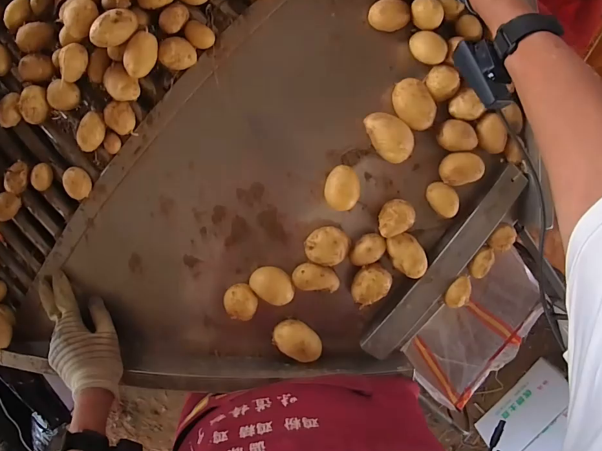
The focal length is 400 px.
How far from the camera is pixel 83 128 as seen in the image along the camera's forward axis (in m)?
0.38

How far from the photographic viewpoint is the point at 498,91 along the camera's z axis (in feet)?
1.00

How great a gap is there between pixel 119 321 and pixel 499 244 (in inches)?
19.55

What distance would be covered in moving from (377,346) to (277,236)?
0.18m

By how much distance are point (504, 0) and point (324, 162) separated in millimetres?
264

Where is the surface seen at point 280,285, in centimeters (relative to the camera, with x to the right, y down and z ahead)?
(-2.2, 6.6, 43.2)

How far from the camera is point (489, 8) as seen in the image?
0.29 metres

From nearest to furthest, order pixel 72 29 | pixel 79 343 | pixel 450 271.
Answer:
pixel 72 29 → pixel 79 343 → pixel 450 271

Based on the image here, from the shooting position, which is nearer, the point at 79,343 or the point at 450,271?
the point at 79,343

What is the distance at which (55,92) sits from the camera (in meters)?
0.37

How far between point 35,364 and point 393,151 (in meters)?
0.52

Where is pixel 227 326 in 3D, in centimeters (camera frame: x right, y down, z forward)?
(-9.3, 12.6, 48.0)

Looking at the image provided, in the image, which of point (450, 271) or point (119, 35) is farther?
point (450, 271)

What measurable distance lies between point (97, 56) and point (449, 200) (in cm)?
43.4

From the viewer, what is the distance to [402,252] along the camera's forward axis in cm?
44.1

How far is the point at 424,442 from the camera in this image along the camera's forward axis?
341 millimetres

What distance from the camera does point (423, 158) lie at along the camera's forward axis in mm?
454

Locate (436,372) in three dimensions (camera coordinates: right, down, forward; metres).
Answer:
(0.257, 0.286, 0.696)

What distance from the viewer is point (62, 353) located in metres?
0.38

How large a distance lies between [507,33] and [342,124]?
0.716 feet

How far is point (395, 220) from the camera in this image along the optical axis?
0.43 meters

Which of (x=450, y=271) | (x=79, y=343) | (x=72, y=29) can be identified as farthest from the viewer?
(x=450, y=271)
